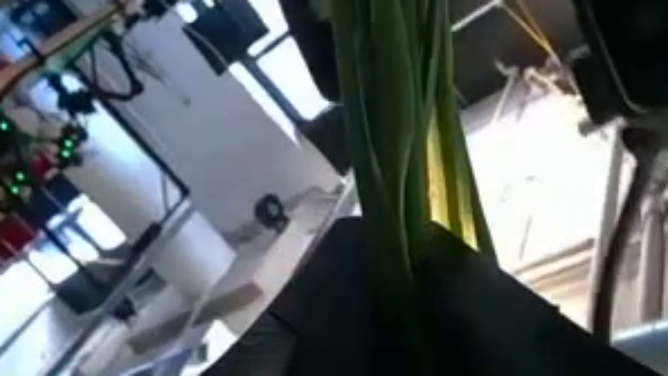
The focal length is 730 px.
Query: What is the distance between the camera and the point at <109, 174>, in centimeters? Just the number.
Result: 467.9
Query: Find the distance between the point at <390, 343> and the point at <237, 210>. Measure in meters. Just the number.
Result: 5.804
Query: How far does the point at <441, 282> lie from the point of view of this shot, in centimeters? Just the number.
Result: 8.6
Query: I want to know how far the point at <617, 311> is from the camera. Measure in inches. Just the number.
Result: 110.0
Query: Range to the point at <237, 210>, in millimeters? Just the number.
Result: 5836
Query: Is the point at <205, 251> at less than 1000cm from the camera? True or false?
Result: true
